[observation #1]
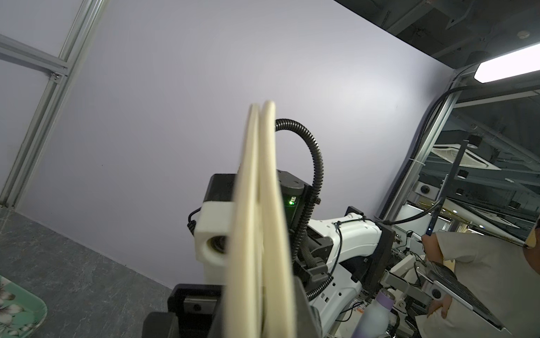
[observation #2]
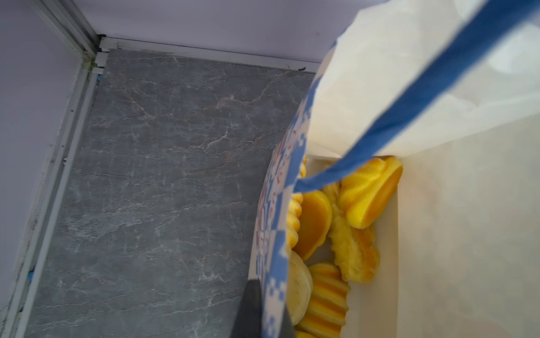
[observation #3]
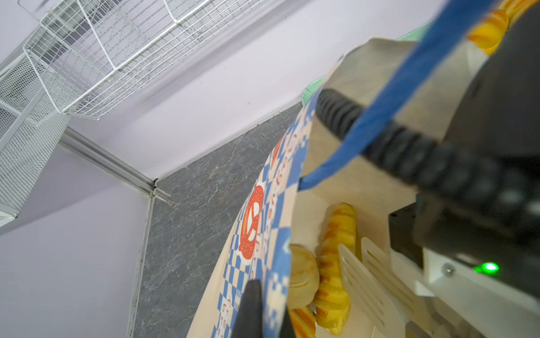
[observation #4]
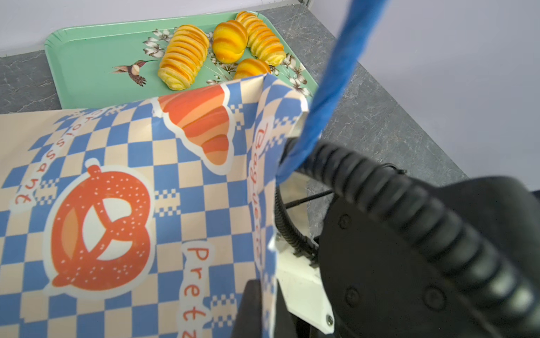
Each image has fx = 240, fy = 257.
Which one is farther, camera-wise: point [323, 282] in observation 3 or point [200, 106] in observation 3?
point [200, 106] in observation 3
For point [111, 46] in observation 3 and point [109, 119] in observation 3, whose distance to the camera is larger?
point [109, 119] in observation 3
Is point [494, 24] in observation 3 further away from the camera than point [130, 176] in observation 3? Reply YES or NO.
NO
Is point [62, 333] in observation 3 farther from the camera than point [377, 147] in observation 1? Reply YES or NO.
NO
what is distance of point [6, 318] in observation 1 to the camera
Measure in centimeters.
approximately 39.5 centimetres
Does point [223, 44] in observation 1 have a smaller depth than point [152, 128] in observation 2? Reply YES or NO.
NO
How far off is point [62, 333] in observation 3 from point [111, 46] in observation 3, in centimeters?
approximately 50.3 centimetres
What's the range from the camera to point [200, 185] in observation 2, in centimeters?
approximately 34.9 centimetres
